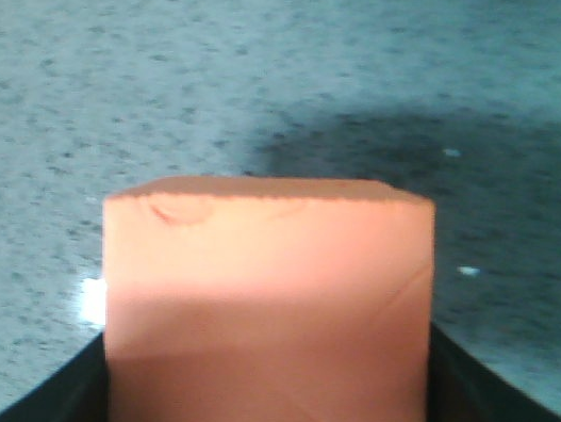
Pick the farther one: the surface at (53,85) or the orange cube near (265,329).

The surface at (53,85), it's more distant.

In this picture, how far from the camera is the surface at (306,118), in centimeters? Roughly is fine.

It's about 17 centimeters away.

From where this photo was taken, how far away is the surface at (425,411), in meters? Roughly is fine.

0.08 meters or so.

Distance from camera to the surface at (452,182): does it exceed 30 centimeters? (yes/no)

No.

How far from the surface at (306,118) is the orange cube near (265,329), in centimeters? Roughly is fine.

roughly 10 centimeters

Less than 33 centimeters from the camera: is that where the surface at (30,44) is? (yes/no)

Yes.

